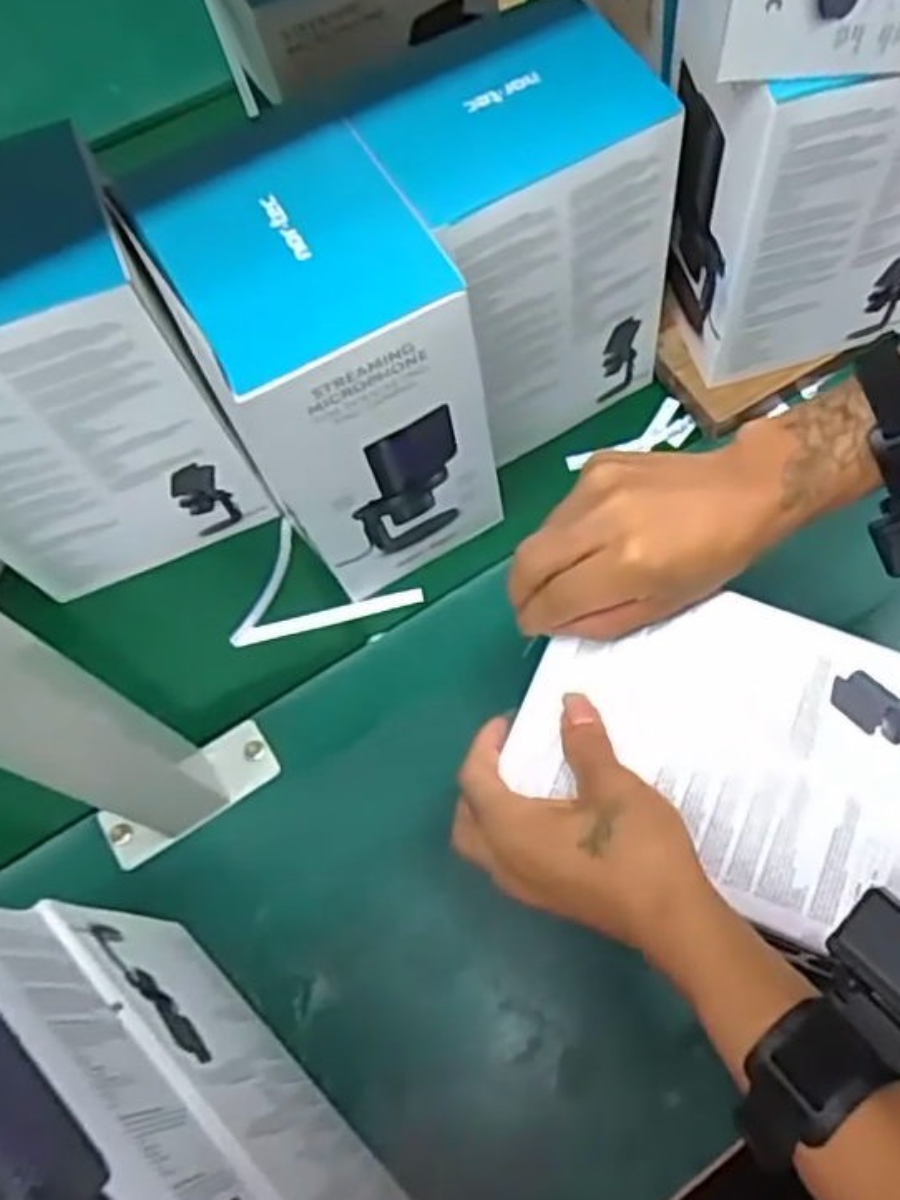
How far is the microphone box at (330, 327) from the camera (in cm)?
52.9
